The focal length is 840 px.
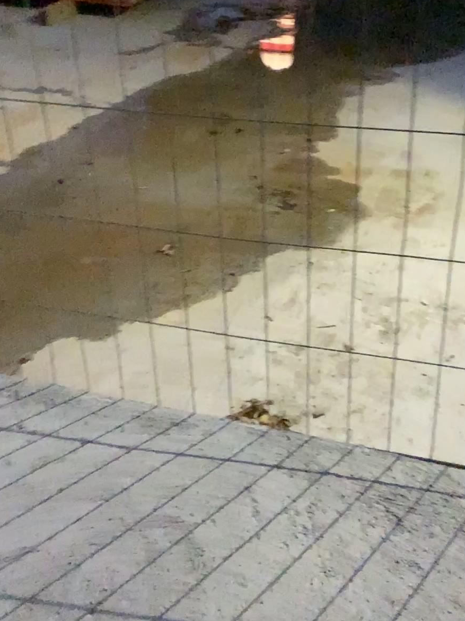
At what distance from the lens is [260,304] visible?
3049 millimetres

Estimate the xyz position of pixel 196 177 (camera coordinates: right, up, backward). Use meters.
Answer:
(-0.17, 0.63, -4.00)

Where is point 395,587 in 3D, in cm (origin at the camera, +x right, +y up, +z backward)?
(32, -55, -170)

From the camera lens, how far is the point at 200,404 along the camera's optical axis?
2730 millimetres

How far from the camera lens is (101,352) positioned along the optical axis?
9.27 ft

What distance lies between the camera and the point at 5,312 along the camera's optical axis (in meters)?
3.08

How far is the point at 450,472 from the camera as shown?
1.96 m

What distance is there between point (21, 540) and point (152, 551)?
0.29m

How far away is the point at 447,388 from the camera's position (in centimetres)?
265

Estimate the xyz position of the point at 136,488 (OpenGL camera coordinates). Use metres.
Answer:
(-0.22, -0.41, -1.99)

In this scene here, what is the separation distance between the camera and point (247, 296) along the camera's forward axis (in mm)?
3105

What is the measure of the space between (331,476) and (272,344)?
92 cm

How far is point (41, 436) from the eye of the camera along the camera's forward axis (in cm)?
217

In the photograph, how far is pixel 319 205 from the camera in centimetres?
370
